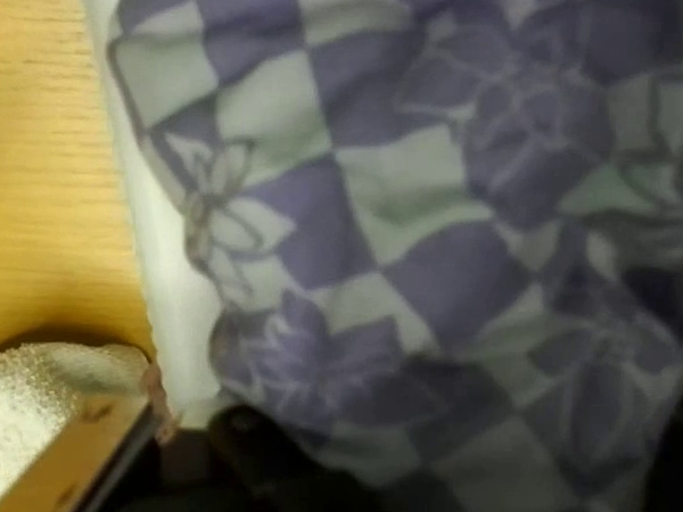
The camera is separated from the point at (100,168) by 13 inches.
The point at (71,71) has a depth from the camera of 12 inches.
A string stretched from the point at (84,381) to the point at (59,196) would measure 3 inches.
